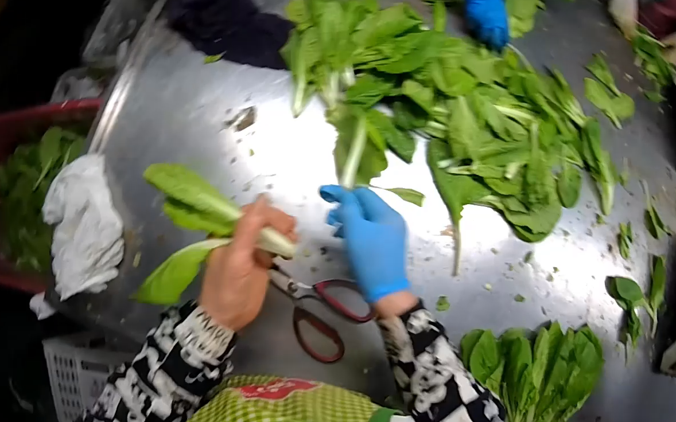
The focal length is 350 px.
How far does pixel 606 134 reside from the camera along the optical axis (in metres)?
0.57

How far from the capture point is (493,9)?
1.660 feet

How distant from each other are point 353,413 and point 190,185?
0.851 ft

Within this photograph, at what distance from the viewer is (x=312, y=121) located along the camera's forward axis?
0.53 meters

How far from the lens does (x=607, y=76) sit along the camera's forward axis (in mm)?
594

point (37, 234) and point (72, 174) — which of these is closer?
point (72, 174)

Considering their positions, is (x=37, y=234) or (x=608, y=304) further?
(x=37, y=234)

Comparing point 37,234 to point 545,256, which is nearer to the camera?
point 545,256

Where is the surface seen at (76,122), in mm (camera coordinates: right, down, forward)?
(-593, -216, 627)

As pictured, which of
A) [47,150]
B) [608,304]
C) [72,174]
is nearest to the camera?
[72,174]

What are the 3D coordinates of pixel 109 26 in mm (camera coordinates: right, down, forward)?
(-961, -818, 1127)

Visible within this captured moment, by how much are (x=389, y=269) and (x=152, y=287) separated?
0.730ft

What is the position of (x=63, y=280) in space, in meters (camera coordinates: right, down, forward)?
(-0.417, 0.100, 0.410)

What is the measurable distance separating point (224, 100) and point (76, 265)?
34.8 centimetres

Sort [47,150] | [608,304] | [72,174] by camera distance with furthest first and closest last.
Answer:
[47,150] → [608,304] → [72,174]

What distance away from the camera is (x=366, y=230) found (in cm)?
33.7

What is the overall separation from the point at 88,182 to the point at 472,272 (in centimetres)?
61.4

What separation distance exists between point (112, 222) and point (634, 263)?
964 mm

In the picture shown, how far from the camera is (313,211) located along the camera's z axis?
0.50m

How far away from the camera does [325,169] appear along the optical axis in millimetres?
516

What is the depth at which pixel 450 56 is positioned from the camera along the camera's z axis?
0.51 meters

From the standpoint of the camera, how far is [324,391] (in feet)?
1.06

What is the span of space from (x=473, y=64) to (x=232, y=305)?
49.2 centimetres
